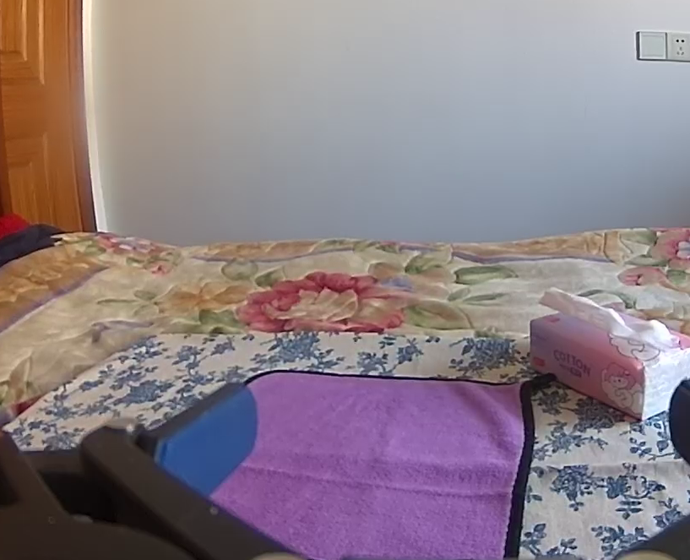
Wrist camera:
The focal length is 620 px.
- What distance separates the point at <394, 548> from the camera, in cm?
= 37.4
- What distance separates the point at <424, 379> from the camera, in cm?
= 61.6
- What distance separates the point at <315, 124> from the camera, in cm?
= 191.6
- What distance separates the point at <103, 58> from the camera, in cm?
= 206.7
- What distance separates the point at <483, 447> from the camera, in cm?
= 48.0
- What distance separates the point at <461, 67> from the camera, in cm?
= 173.8
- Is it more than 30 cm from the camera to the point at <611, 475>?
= yep
